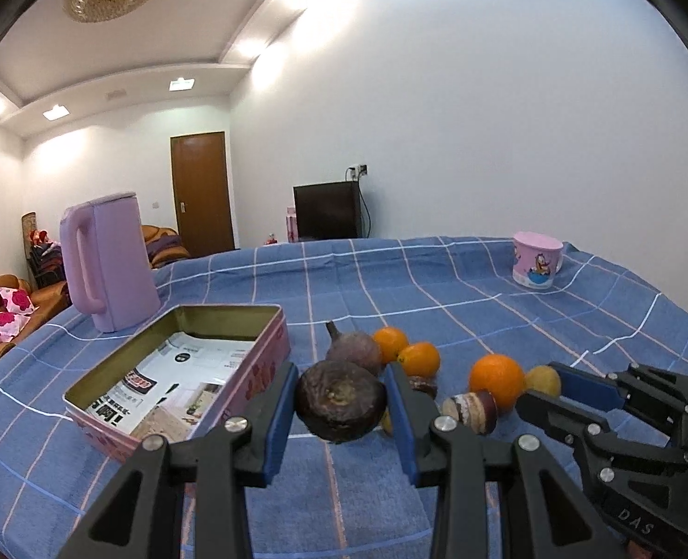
Is the open pink tin located at (274,347) set back farther from the camera than the dark wrinkled fruit located at (340,406)? Answer in JSON.

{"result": true}

how far is the cloth located at (441,286) from the dark wrinkled fruit located at (340,406) in real life
Give it in millimetres. Answer in JSON.

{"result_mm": 390}

depth from camera for the cloth located at (441,286)
Give it in millimetres. Answer in JSON.

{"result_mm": 451}

How far do you reckon the kettle located at (106,258) is from the open pink tin located at (274,347)? Give it in millimetres. Answer in JSON.

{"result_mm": 323}

how far behind the spot at pixel (345,395), depth-wise, is the kettle located at (106,258)? Give it in millimetres. Answer in JSON.

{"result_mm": 222}

